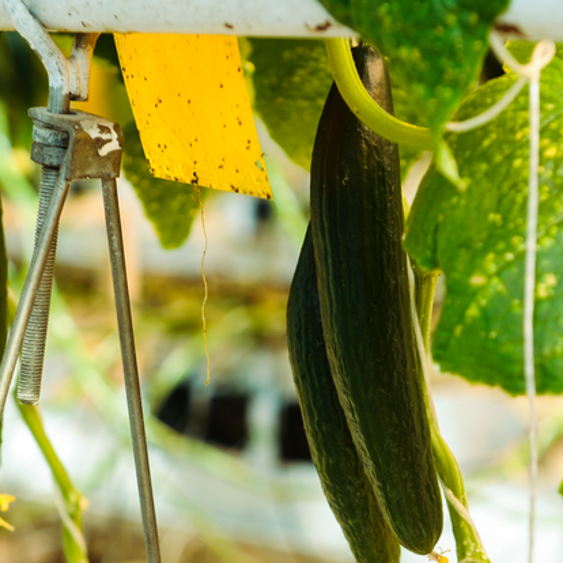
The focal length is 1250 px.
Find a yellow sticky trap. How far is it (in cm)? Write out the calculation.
Pixel: (193, 110)
Opposite edges: (146, 34), (261, 197)
Size in pixels = √((261 − 146)² + (197 − 34)²) = 199 px
Physical size ≈ 8.6 cm
Depth = focal length × physical size / size in pixels = 1250 × 8.6 / 199 = 54.0 cm
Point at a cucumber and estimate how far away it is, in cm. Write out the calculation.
Pixel: (371, 308)
Opposite edges: (355, 50), (408, 548)
Size in pixels = √((408 − 355)² + (548 − 50)²) = 501 px
Physical size ≈ 19.6 cm
Depth = focal length × physical size / size in pixels = 1250 × 19.6 / 501 = 48.9 cm
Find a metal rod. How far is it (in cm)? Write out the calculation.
Pixel: (41, 299)
Opposite edges: (27, 403), (49, 166)
Size in pixels = √((49 − 27)² + (403 − 166)²) = 238 px
Physical size ≈ 9.8 cm
Depth = focal length × physical size / size in pixels = 1250 × 9.8 / 238 = 51.5 cm
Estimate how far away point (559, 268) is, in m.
0.429
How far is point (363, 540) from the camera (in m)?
0.547
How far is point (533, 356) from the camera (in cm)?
42.4
